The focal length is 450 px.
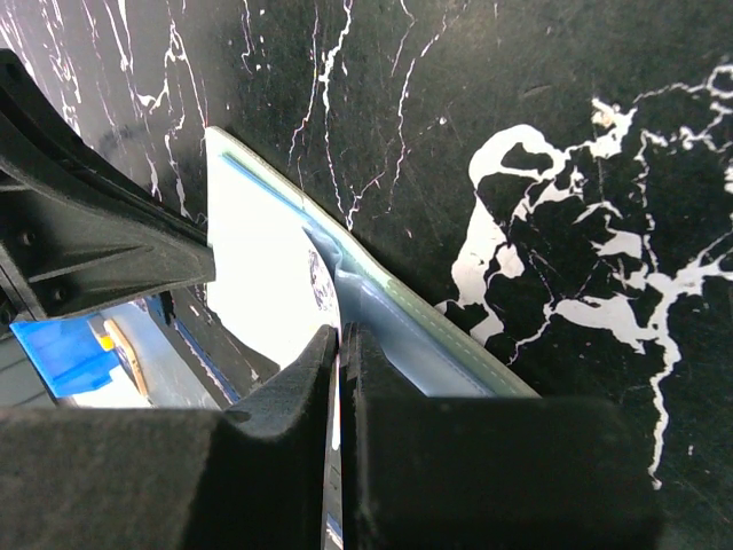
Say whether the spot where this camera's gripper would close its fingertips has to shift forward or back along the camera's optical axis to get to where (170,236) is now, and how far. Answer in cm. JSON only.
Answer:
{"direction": "forward", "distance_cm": 4.7}

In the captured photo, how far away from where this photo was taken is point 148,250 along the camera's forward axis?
0.656 feet

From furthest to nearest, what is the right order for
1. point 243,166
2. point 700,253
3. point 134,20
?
point 134,20, point 243,166, point 700,253

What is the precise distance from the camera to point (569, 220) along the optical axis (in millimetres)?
90

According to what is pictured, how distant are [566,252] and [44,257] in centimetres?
20.0

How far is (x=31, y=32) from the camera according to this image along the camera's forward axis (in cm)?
31.8

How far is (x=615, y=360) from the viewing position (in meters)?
0.096

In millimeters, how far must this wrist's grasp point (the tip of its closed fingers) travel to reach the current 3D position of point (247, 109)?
84

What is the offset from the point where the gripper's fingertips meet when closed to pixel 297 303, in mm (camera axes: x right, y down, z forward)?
(-19, -8, 24)

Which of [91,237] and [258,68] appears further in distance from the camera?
[91,237]

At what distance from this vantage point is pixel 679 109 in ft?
0.229

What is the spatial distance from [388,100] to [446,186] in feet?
0.084

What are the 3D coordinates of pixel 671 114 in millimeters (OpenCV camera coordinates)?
(48, -26, 71)

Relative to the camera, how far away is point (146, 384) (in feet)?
2.323

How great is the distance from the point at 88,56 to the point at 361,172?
0.727ft

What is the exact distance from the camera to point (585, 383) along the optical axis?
0.104 metres

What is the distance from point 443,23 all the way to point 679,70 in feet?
0.148

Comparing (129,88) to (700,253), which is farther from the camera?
(129,88)

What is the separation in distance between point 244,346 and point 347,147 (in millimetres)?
179

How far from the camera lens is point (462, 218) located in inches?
4.33

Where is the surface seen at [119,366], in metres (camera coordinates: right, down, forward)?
(-0.464, 0.163, 0.839)

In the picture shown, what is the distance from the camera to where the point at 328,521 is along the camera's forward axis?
0.975 feet

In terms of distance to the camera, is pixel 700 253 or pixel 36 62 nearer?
pixel 700 253

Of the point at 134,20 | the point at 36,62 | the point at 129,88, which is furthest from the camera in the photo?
the point at 36,62

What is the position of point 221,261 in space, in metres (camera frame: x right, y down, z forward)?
(-0.067, -0.008, 0.208)

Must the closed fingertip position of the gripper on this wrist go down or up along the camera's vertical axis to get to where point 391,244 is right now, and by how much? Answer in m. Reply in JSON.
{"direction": "up", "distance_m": 0.027}
